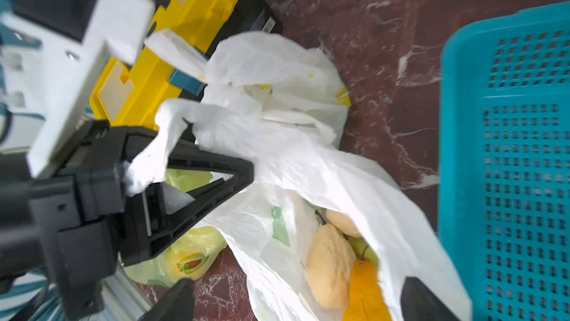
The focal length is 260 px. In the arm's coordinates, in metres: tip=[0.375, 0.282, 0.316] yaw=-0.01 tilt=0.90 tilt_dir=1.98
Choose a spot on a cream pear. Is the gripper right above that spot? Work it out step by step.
Cream pear: pixel (329, 271)
Where the gripper would land: (398, 254)
Offset right in the picture ~ -0.049 m
Offset up in the picture ~ -0.010 m
Picture right, in the arm's axes = (cos(yaw), sin(yaw)) = (cos(-0.01), sin(-0.01)) = (1.000, -0.010)
Picture up, in the arm's axes = (-sin(yaw), cos(yaw)) = (0.010, 1.000)
Move = offset right * picture right + offset up * picture up = -0.049 * (1.000, -0.010) + (-0.010) * (0.010, 1.000) = (-0.049, -0.010) m
New position = tip + move = (0.375, 0.282) + (-0.049, -0.010) = (0.326, 0.272) m
Distance to move = sqrt((-0.049)**2 + (-0.010)**2) = 0.050 m
Lined up (within 0.02 m)? 0.050 >= 0.02, so no
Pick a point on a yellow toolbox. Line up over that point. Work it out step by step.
Yellow toolbox: pixel (189, 15)
Where the gripper would land: (398, 254)
Offset right in the picture ~ -0.238 m
Offset up in the picture ~ 0.310 m
Picture right, in the arm's axes = (cos(yaw), sin(yaw)) = (cos(-0.01), sin(-0.01)) = (1.000, -0.010)
Picture up, in the arm's axes = (-sin(yaw), cos(yaw)) = (0.010, 1.000)
Move = offset right * picture right + offset up * picture up = -0.238 * (1.000, -0.010) + 0.310 * (0.010, 1.000) = (-0.235, 0.312) m
New position = tip + move = (0.375, 0.282) + (-0.235, 0.312) = (0.140, 0.594) m
Distance to move = sqrt((-0.235)**2 + 0.312**2) = 0.391 m
Lined up before moving (within 0.02 m)? 0.391 >= 0.02, so no
